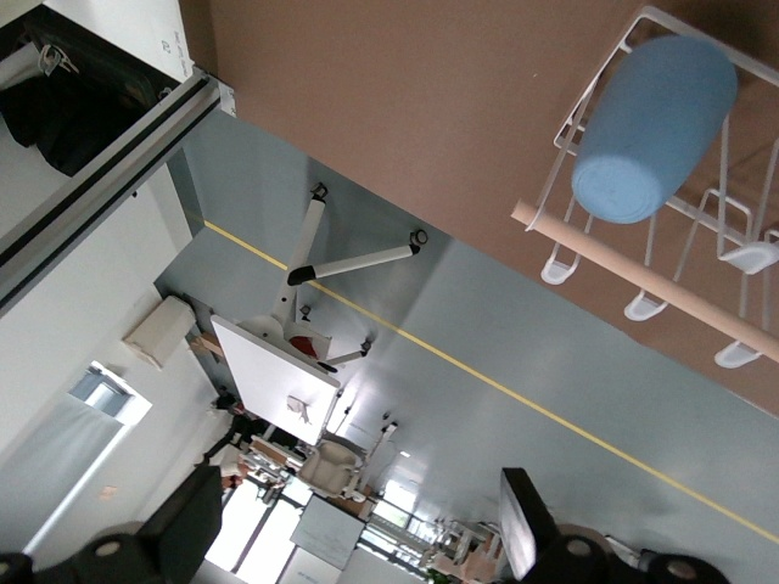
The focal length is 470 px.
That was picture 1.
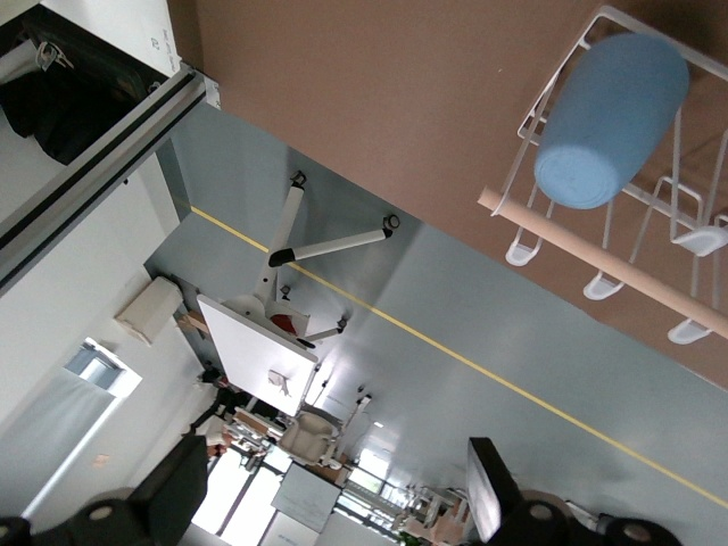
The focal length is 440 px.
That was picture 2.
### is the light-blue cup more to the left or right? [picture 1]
Right.

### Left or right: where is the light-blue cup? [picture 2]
Right.

